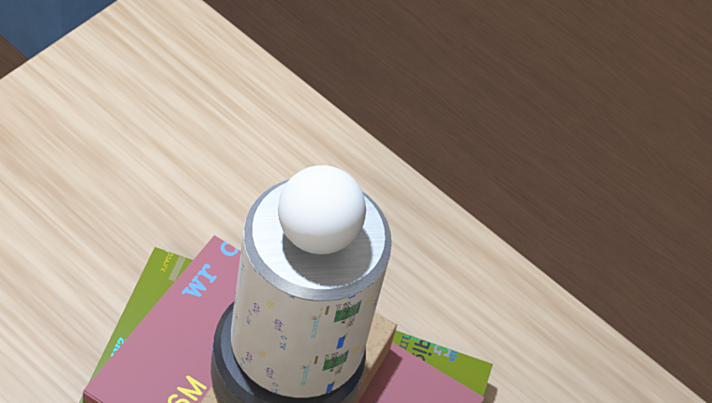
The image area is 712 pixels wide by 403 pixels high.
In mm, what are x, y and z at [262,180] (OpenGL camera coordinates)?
(-62, 14, -1051)

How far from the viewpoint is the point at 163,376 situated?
91.9 cm

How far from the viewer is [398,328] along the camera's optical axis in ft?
3.279

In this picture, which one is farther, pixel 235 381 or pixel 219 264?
pixel 219 264

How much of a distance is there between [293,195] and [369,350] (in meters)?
0.193

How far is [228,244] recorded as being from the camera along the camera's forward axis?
97.7 centimetres

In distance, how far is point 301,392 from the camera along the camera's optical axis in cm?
83.9

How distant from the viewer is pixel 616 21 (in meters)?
2.460

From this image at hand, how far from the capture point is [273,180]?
41.43 inches

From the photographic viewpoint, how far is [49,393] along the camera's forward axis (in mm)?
943

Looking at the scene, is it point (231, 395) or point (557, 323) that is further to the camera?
point (557, 323)

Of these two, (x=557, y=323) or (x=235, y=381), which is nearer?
(x=235, y=381)

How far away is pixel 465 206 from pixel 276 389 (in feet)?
4.583

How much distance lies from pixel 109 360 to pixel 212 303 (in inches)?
2.85

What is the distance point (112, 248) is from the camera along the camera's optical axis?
3.300 ft

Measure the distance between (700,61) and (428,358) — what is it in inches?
62.29

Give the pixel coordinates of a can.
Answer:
(305, 302)

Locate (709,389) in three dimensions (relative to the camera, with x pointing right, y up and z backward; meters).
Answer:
(0.472, -0.252, -2.101)
